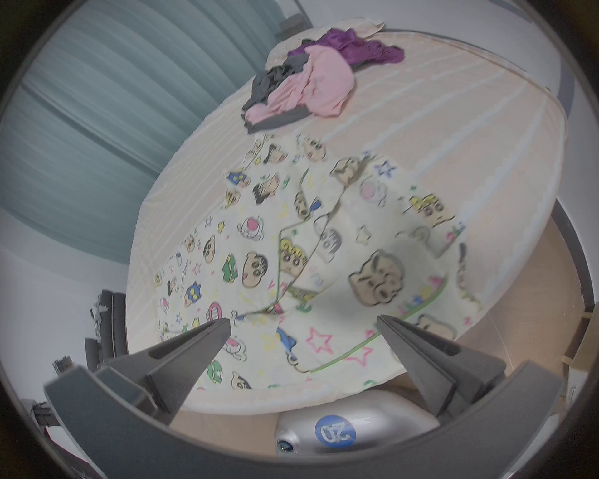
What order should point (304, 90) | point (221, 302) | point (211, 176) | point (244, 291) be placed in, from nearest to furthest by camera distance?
point (244, 291)
point (221, 302)
point (304, 90)
point (211, 176)

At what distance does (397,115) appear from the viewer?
20.1 centimetres

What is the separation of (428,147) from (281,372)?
338mm

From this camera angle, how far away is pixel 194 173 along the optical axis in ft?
1.655

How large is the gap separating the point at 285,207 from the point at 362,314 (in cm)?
16.9

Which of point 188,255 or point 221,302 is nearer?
point 221,302

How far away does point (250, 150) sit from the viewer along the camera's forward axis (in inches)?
13.38

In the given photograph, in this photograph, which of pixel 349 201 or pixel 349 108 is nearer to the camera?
pixel 349 201

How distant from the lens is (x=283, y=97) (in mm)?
299

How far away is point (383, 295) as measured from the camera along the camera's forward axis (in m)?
0.119

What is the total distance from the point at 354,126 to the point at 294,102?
0.171 m

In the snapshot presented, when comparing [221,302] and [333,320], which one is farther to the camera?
[221,302]

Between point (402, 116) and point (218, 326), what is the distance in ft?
1.142

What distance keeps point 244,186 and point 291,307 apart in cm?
23.1

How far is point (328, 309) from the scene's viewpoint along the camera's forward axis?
0.436 feet

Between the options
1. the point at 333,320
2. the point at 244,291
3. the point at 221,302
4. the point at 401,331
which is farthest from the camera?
the point at 221,302

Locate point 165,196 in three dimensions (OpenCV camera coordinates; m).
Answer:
(-0.647, -0.208, 0.628)

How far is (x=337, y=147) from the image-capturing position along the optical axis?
9.22 inches

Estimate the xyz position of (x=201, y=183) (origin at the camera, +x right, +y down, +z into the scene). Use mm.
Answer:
(-296, -170, 430)

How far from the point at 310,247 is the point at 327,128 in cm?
22.6

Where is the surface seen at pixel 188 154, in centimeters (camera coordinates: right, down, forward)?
(-56.4, -43.2, 66.9)

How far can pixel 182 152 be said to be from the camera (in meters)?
0.782

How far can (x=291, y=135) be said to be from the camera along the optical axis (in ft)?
0.842
